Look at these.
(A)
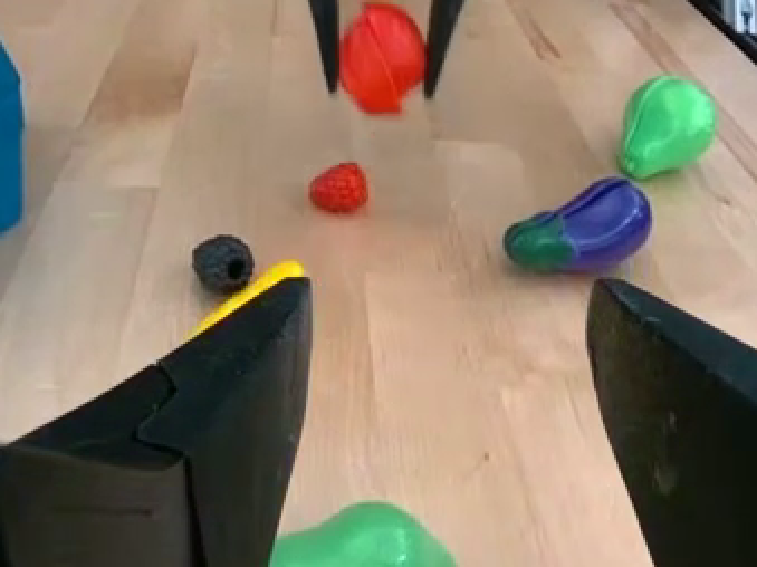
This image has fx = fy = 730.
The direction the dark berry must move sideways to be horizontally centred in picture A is right.
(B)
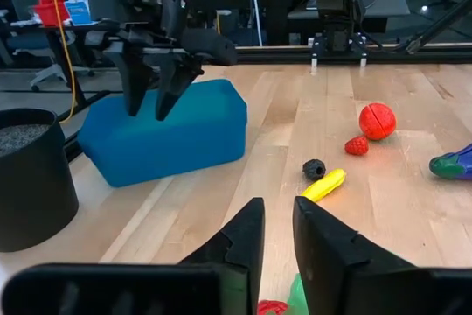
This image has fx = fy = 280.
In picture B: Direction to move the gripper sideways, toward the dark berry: right.
